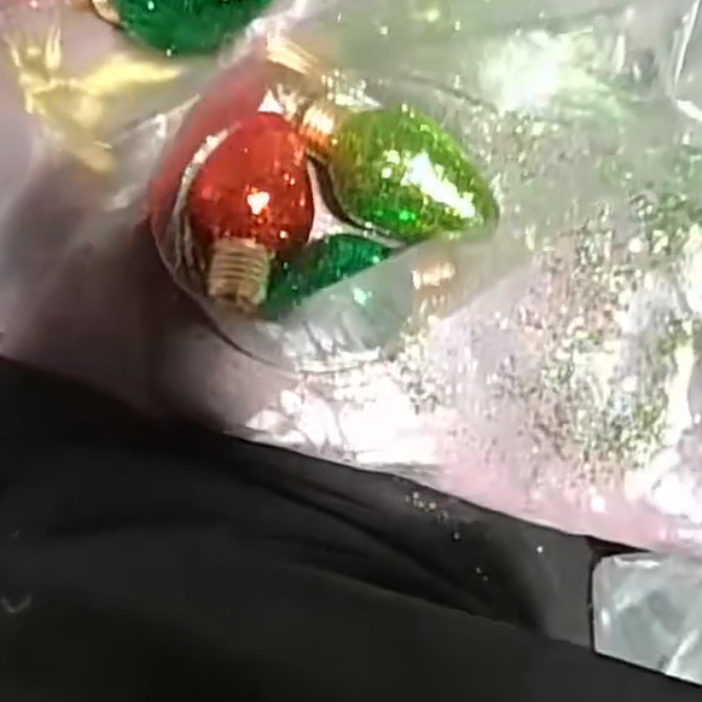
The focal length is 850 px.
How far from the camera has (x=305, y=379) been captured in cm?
38.4

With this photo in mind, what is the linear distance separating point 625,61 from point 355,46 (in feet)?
0.433

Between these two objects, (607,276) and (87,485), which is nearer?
(87,485)

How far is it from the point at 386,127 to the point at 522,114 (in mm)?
95

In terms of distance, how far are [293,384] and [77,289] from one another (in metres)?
0.104

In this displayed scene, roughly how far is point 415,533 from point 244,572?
0.514ft

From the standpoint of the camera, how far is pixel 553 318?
0.417 meters

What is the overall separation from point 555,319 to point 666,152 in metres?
0.100

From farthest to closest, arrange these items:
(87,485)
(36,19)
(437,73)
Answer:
(437,73) > (36,19) > (87,485)

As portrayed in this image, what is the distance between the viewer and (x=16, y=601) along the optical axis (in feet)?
0.702

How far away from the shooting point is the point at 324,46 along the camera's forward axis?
1.267 ft

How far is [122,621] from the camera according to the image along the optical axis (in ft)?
0.679

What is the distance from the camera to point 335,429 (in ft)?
1.273

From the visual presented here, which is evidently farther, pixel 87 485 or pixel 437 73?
pixel 437 73

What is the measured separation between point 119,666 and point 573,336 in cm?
28.8

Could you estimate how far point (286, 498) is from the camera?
1.247 feet

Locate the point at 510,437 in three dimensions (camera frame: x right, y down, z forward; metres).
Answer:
(0.073, 0.040, 0.404)

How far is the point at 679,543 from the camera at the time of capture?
1.373ft

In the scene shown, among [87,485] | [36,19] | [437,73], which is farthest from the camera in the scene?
[437,73]

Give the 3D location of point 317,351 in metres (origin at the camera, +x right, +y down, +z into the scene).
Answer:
(-0.016, 0.000, 0.385)

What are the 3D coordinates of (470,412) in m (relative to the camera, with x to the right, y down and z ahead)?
(0.054, 0.028, 0.401)

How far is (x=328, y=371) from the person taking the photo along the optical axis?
387 mm
